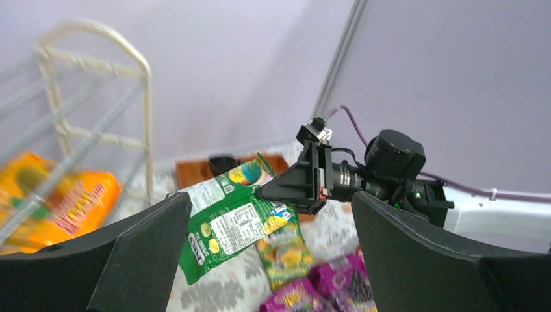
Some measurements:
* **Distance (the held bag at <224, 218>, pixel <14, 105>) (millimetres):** 499
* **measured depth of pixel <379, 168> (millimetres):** 393
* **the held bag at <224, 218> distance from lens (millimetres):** 368
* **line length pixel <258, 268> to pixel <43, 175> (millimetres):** 455
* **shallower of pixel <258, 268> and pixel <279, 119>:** pixel <258, 268>
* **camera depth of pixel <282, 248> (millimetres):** 684
